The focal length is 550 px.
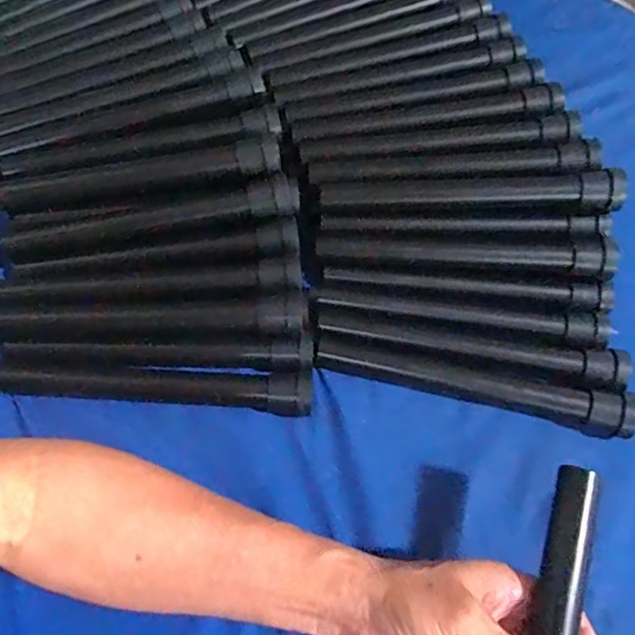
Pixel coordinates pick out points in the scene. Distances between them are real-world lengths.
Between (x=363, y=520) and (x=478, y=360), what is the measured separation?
6.16 inches

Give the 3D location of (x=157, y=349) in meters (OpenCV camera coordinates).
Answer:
(-0.125, 0.025, 0.430)

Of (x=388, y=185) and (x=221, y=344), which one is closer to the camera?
(x=221, y=344)

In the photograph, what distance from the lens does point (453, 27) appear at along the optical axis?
0.550 m

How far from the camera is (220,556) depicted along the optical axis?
341mm

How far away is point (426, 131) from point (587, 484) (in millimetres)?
323

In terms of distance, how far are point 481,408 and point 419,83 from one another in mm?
311

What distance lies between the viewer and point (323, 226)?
47.7 centimetres

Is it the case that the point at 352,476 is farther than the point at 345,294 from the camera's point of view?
No

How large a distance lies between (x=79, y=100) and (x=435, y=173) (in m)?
0.336

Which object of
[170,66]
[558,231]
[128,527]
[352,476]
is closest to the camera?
[128,527]

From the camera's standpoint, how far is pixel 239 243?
0.460m

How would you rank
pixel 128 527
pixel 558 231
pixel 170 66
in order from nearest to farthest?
pixel 128 527 < pixel 558 231 < pixel 170 66

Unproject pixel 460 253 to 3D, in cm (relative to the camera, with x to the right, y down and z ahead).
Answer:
(12.2, -5.5, 46.8)

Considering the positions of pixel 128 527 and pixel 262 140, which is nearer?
pixel 128 527

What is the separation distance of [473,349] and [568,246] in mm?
118

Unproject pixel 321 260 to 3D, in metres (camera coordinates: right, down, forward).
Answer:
(0.003, -0.050, 0.478)

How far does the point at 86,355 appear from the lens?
1.419 ft

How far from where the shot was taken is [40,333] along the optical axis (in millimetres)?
431

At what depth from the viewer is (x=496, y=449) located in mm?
424

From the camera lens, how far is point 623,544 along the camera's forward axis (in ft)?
1.297

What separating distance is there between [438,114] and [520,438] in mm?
295

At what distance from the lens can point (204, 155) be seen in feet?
1.536
